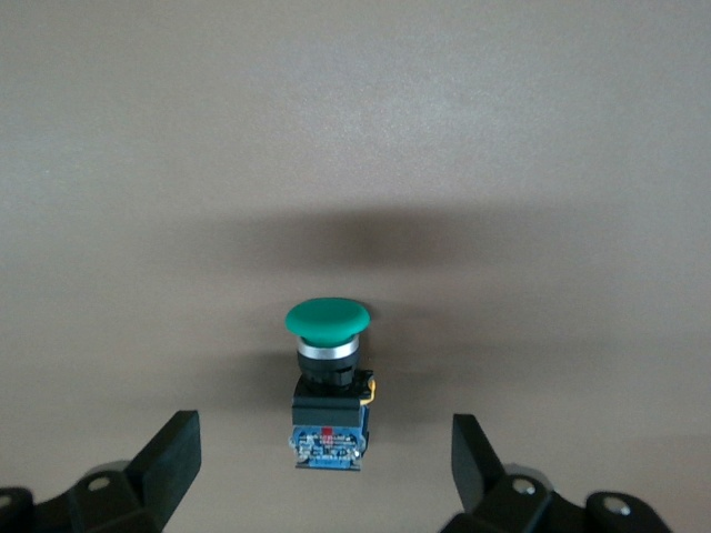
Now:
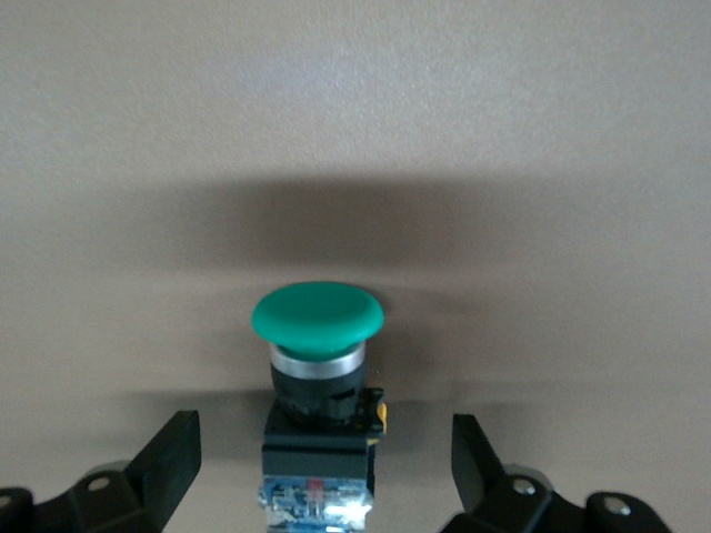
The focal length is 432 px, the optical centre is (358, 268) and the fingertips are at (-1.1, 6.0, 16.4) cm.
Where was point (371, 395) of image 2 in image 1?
[364, 374]
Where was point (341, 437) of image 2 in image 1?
[343, 398]
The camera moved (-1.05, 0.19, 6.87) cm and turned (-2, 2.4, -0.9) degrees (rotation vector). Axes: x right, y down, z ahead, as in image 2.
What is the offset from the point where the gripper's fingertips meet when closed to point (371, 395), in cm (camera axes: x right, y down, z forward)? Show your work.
Match in image 1: (364, 374)
Lens distortion: small
Corrected for the turn = (364, 374) rotated by (2, -2.4, 0.9) degrees = (344, 358)
Shift in y = 358 - 395 = -37 px
Pixels from centre = 358 - 268 = 90 px
Depth = (focal length × move down - pixels from centre × move ahead) / shift = (432 × 0.19 - 90 × 6.87) / (-37) = (82.08 - 618.3) / (-37) = -536.22 / (-37) = 14.5 cm
Right of the camera = (x - centre x) × depth / focal length = (371 - 358) × 14.5 / 432 = 0.4 cm
Down from the camera = (y - centre y) × depth / focal length = (395 - 268) × 14.5 / 432 = 4.3 cm
From the fingertips = (right, down, depth) - fingertips = (0.4, 4.3, 14.5) - (-1.1, 6.0, 16.4) = (1.5, -1.7, -1.9) cm
Is that point where the fingertips would close? no
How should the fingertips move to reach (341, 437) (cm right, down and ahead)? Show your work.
Match in image 1: (343, 398)
Lens distortion: small
Corrected for the turn = (343, 398) rotated by (2, -2.4, 0.9) degrees = (323, 382)
Shift in y = 382 - 437 = -55 px
Pixels from centre = 382 - 268 = 114 px
Depth = (focal length × move down - pixels from centre × move ahead) / shift = (432 × 0.19 - 114 × 6.87) / (-55) = (82.08 - 783.18) / (-55) = -701.1 / (-55) = 12.7 cm
Right of the camera = (x - centre x) × depth / focal length = (341 - 358) × 12.7 / 432 = -0.5 cm
Down from the camera = (y - centre y) × depth / focal length = (437 - 268) × 12.7 / 432 = 5.0 cm
From the fingertips = (right, down, depth) - fingertips = (-0.5, 5.0, 12.7) - (-1.1, 6.0, 16.4) = (0.6, -1.0, -3.7) cm
Is that point where the fingertips would close? maybe
